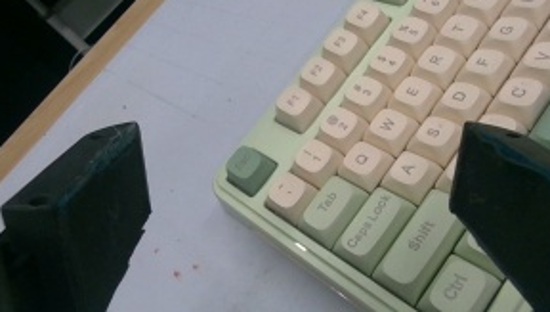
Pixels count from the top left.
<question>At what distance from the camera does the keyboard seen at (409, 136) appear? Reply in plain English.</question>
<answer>The depth is 0.172m.</answer>
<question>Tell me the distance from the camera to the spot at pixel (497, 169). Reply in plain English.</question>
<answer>Approximately 0.087m.</answer>
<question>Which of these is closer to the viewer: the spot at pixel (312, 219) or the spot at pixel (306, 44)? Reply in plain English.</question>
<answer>The spot at pixel (312, 219), I think.</answer>
